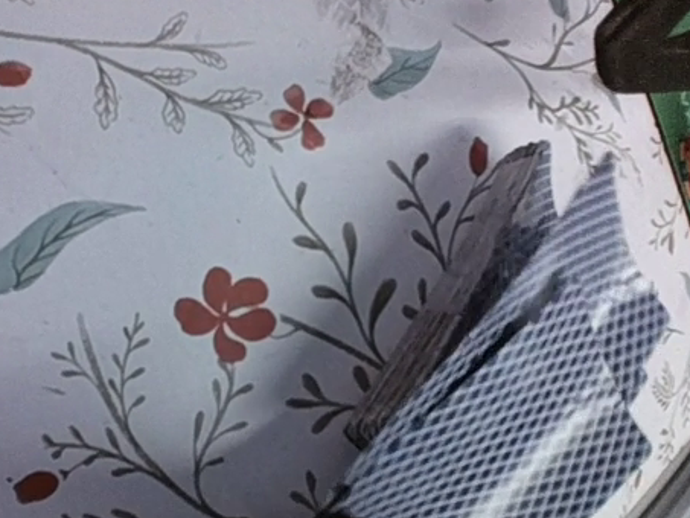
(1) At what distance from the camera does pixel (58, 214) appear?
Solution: 8.3 cm.
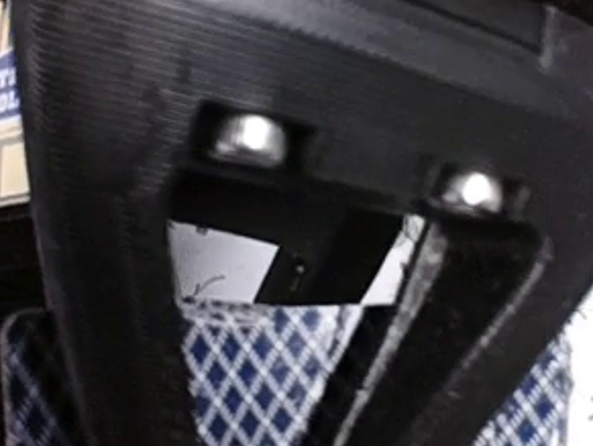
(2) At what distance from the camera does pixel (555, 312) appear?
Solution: 6.6 cm.
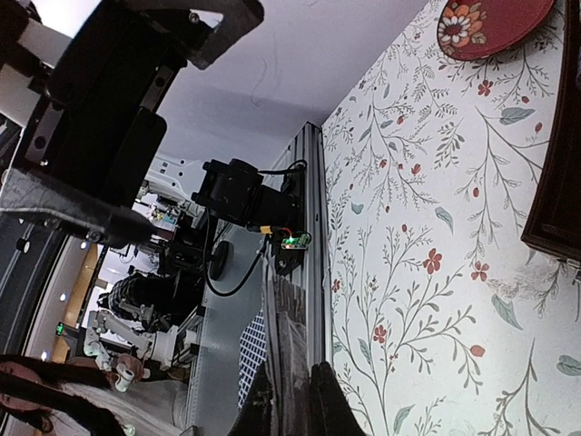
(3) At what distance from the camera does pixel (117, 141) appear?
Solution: 13.2 cm.
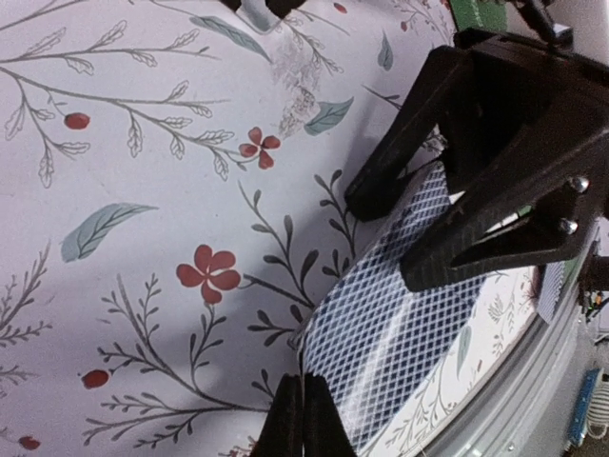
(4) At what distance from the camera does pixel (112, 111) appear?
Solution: 8.4 cm.
